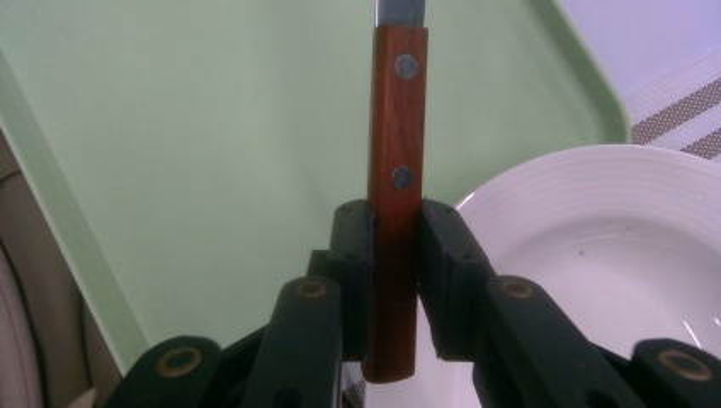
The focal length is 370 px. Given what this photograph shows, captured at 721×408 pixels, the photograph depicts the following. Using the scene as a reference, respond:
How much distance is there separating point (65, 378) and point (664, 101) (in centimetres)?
39.1

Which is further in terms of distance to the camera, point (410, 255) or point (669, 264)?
point (669, 264)

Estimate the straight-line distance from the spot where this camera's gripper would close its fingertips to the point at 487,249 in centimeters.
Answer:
6.3

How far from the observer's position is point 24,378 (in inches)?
8.80

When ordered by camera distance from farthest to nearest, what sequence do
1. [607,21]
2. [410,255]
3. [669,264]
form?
[607,21] → [669,264] → [410,255]

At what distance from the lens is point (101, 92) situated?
7.42 inches

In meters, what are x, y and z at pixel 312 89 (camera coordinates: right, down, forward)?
(-0.024, -0.058, 0.189)

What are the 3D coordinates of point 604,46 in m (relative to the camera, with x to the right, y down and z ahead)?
(0.128, -0.082, 0.192)

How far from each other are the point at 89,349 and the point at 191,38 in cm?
21.5

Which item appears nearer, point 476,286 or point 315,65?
point 476,286

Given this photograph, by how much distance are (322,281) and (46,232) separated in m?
0.25

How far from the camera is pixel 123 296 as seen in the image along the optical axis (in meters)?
0.18

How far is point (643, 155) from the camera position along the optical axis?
15.1 centimetres

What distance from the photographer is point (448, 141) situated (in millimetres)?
185

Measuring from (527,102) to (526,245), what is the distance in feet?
0.24

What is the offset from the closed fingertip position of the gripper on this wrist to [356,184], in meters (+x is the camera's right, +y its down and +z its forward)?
(-0.011, -0.016, 0.072)

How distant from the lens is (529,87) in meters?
0.19

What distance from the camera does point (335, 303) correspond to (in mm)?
65

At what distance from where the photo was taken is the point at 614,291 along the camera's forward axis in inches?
6.89

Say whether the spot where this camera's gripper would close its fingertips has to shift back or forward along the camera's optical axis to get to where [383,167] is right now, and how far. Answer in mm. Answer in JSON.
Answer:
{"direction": "back", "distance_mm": 19}

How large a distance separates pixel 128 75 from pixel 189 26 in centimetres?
4.0

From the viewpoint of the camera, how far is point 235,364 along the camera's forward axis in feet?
0.20

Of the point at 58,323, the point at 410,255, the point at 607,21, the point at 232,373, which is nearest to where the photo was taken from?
the point at 232,373

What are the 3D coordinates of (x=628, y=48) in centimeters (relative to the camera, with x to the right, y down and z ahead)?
(14.1, -8.1, 19.2)

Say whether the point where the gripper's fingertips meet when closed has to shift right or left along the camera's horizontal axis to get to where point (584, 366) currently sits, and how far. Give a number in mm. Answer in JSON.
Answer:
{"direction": "right", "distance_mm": 22}

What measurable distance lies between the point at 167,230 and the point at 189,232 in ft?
0.04

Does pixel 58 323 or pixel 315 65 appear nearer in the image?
pixel 315 65
